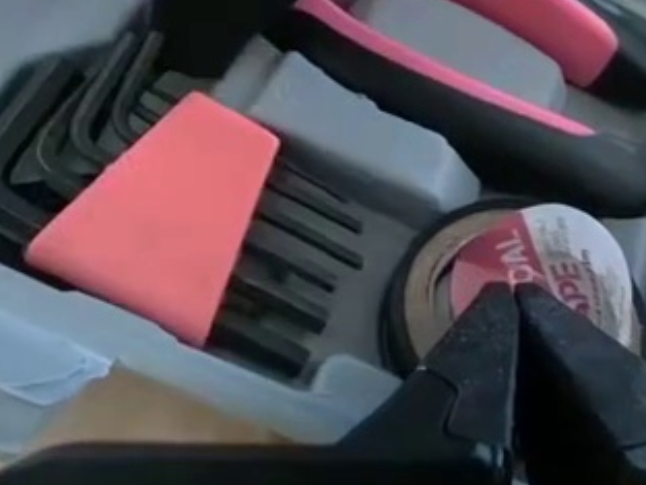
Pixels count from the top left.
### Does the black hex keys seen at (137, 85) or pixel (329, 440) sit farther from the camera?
The black hex keys seen at (137, 85) is the farther one.

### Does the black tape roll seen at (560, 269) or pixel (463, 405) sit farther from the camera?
The black tape roll seen at (560, 269) is the farther one.

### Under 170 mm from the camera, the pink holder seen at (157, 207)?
yes

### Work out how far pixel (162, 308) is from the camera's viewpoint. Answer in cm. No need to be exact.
10 cm from the camera.

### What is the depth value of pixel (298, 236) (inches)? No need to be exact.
Close to 5 in.

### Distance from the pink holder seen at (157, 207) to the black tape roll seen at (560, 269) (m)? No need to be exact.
It comes to 0.06 m.

